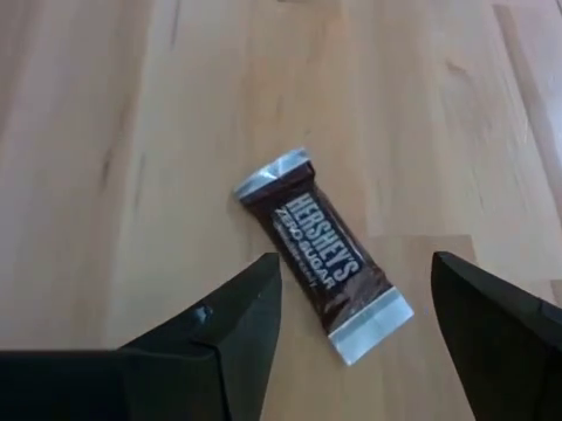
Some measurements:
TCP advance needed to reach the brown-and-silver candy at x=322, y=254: 2.7 cm
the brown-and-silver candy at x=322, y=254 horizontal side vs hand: Left
